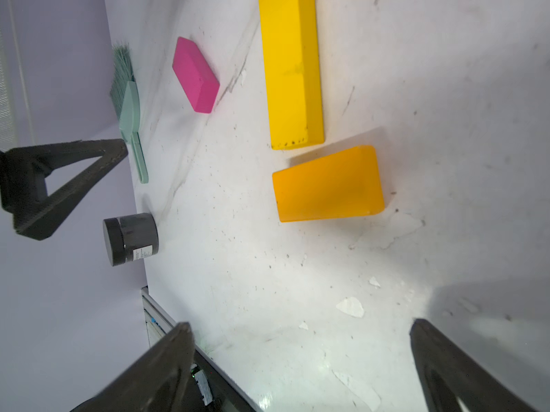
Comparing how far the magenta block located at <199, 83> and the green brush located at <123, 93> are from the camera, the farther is the green brush.
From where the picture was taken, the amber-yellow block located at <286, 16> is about 11.8 centimetres away.
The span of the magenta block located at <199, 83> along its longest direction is 6.5 centimetres.
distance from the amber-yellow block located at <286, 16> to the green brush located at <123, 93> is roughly 39.4 centimetres
